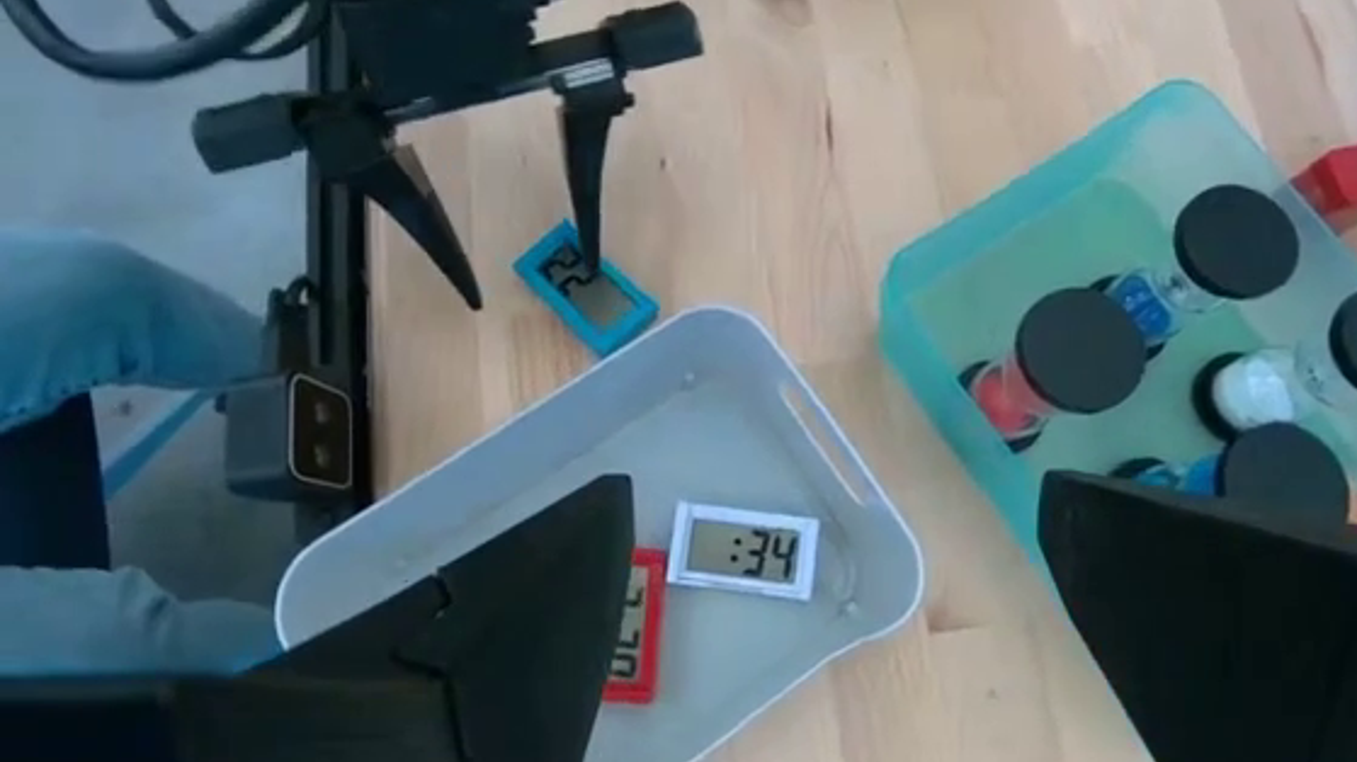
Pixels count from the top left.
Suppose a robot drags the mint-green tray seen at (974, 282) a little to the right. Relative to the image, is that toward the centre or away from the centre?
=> away from the centre
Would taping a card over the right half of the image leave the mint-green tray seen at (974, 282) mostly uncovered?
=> no
